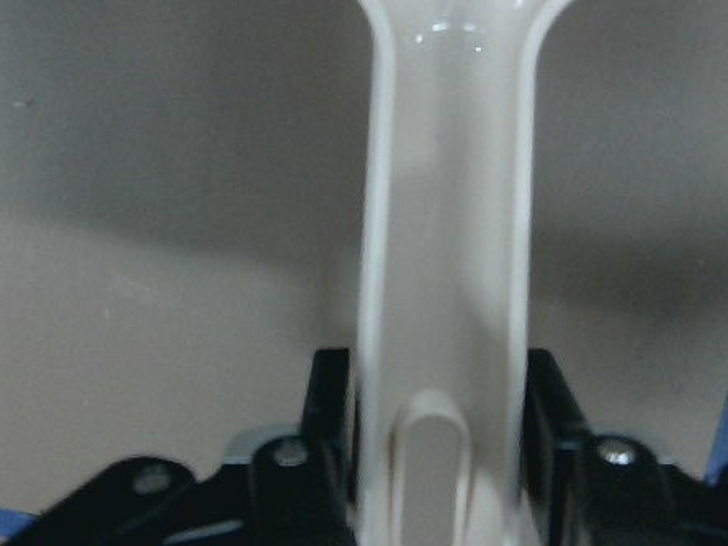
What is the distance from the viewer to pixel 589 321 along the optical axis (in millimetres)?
218

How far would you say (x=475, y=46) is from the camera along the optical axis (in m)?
0.160

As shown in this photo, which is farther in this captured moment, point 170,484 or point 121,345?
point 121,345

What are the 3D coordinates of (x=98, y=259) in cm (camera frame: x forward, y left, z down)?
(21.5, 7.5, -0.4)

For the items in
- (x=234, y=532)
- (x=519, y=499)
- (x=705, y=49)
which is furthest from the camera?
(x=705, y=49)

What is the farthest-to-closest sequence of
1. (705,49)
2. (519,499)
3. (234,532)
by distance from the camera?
(705,49) > (519,499) > (234,532)

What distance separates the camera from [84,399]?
223 mm

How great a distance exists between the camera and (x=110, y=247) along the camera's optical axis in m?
0.215

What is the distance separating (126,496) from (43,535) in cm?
1.1

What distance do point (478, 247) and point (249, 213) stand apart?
0.080 meters

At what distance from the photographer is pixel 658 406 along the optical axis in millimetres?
222

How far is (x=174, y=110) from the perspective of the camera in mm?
207

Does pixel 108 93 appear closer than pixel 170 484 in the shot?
No

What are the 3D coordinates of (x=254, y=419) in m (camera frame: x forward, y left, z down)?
(0.223, 0.032, 0.042)

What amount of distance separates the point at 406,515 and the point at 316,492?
6.3cm

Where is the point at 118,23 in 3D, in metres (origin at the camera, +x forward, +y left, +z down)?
(0.203, 0.066, -0.068)

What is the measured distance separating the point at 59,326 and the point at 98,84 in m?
0.070

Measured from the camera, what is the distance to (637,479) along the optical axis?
0.331ft

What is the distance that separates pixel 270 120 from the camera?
0.680 ft

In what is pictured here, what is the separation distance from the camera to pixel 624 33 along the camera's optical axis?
0.202 meters

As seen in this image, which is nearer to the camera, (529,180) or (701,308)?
(529,180)

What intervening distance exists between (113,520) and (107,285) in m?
0.131

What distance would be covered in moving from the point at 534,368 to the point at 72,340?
0.457ft
